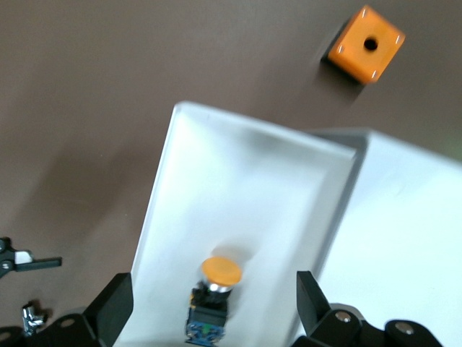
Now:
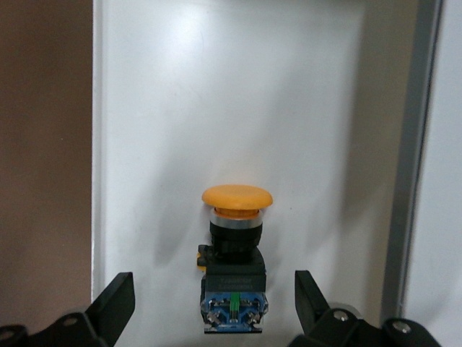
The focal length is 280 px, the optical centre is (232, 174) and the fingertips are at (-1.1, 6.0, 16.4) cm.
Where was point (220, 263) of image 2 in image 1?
[203, 306]
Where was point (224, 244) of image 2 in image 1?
[208, 297]
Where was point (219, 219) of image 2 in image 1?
[208, 282]
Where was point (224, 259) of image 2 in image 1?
[206, 305]
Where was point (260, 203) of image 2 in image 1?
[233, 281]
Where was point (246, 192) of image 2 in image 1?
[227, 271]
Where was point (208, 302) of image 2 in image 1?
[191, 325]
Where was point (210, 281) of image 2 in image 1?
[195, 315]
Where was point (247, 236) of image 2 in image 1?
[222, 295]
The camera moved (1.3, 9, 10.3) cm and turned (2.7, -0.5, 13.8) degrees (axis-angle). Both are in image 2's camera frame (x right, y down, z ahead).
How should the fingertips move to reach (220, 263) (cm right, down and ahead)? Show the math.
Same point in image 1: (203, 306)
Lens distortion: small
Corrected for the turn = (203, 306) rotated by (-2.7, 0.5, -13.8) degrees = (239, 325)
Disparity in y = 325 − 263 = 62 px
Pixels from centre = 325 − 174 = 151 px
Depth = (focal length × move down − pixels from centre × move ahead) ÷ disparity = (280 × 9 − 151 × 10.3) ÷ 62 = (2520 − 1555.3) ÷ 62 = 964.7 ÷ 62 = 15.6 cm
Right of the camera = (x − centre x) × depth ÷ focal length = (220 − 232) × 15.6 ÷ 280 = -0.7 cm
Down from the camera = (y − centre y) × depth ÷ focal length = (263 − 174) × 15.6 ÷ 280 = 5.0 cm
Offset = (right, down, depth) − fingertips = (-0.7, 5.0, 15.6) − (-1.1, 6.0, 16.4) = (0.4, -1.0, -0.8) cm
Between the fingers? maybe
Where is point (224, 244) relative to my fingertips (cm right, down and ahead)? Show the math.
Same point in image 1: (208, 297)
Lens distortion: small
Corrected for the turn = (208, 297) rotated by (-2.7, 0.5, -13.8) degrees = (242, 315)
Disparity in y = 315 − 244 = 71 px
Pixels from centre = 315 − 174 = 141 px
Depth = (focal length × move down − pixels from centre × move ahead) ÷ disparity = (280 × 9 − 141 × 10.3) ÷ 71 = (2520 − 1452.3) ÷ 71 = 1067.7 ÷ 71 = 15.0 cm
Right of the camera = (x − centre x) × depth ÷ focal length = (224 − 232) × 15.0 ÷ 280 = -0.4 cm
Down from the camera = (y − centre y) × depth ÷ focal length = (244 − 174) × 15.0 ÷ 280 = 3.8 cm
Offset = (right, down, depth) − fingertips = (-0.4, 3.8, 15.0) − (-1.1, 6.0, 16.4) = (0.7, -2.2, -1.4) cm
Between the fingers? no
